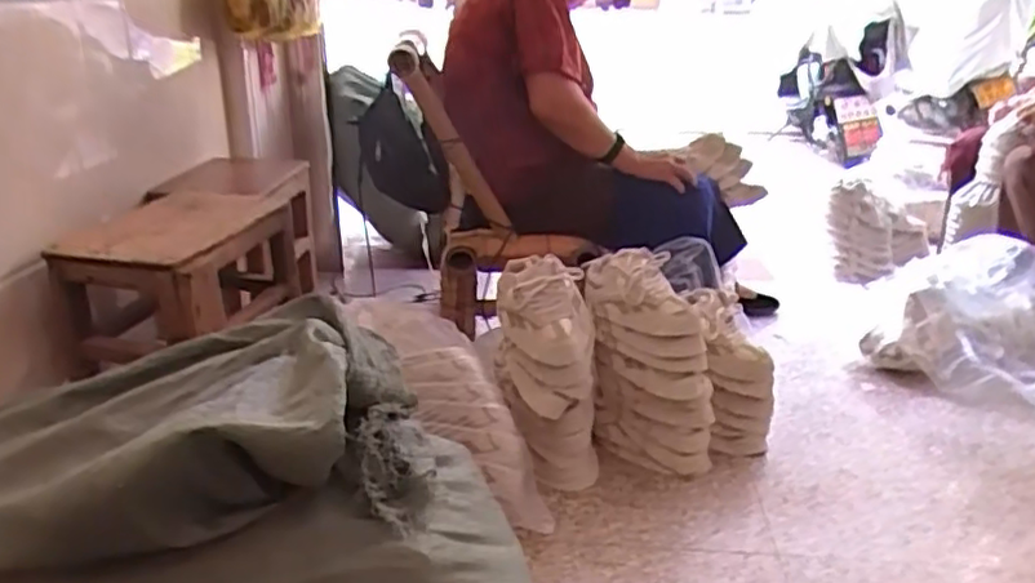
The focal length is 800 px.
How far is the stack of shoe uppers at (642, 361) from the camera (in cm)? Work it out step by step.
Opposite edges: (643, 248), (658, 472)
Real size ≈ 40.8 cm
Apparent size = √((658 - 643)² + (472 - 248)²) = 225 px
Distance from the camera = focal length · real size / apparent size = 800 · 40.8 / 225 = 145.1 cm
